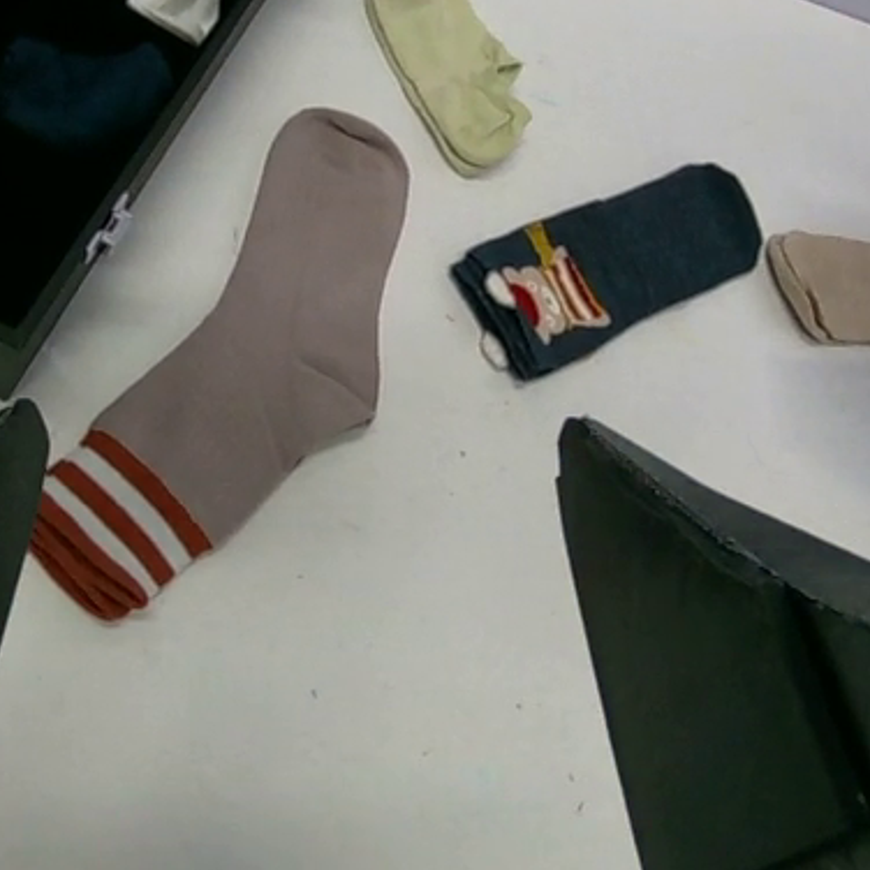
**If the red-and-white striped cuff were picked up and set down at the beige knit sock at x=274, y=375, which way would it have moved across the image: left or right?
Options: right | left**
right

**The direction from the beige knit sock to the red-and-white striped cuff in the image: down or up?
Options: down | up**
down

**Would a 210 millimetres advance along the gripper axis leave the fingertips short of the level of the red-and-white striped cuff?
Options: No | Yes**
No

